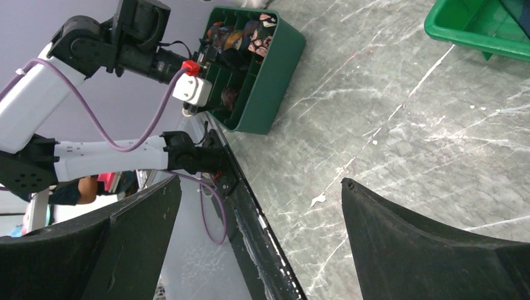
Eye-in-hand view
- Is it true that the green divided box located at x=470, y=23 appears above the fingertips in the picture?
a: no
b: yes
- b: yes
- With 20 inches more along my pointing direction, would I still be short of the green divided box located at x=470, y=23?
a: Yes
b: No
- b: No
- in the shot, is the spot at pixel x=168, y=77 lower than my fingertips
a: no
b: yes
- a: no
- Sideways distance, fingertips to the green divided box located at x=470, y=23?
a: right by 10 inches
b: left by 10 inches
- a: right by 10 inches
